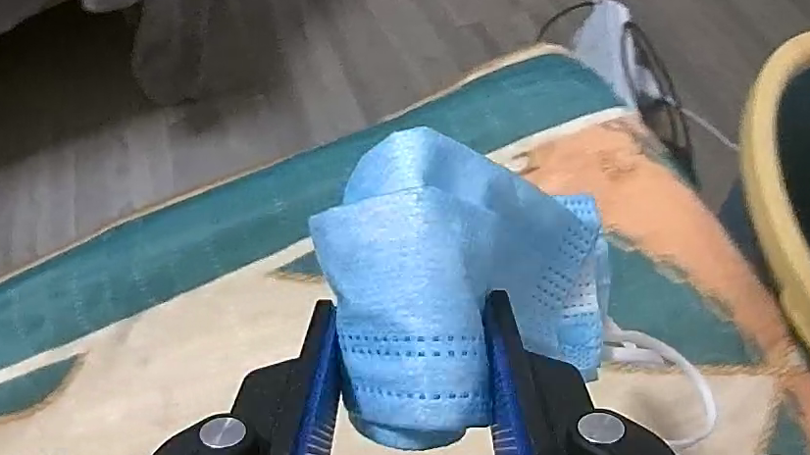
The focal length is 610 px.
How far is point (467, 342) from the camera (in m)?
0.098
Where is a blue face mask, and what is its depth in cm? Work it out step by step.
Pixel: (433, 226)
Endpoints: (436, 133), (489, 386)
Apparent size = sqrt((489 - 436)^2 + (386 - 133)^2) = 258 px
Real size: about 4.6 cm
Distance = focal length * real size / apparent size = 610 * 4.6 / 258 = 10.9 cm
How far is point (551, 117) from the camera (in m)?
0.310
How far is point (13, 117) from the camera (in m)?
0.662
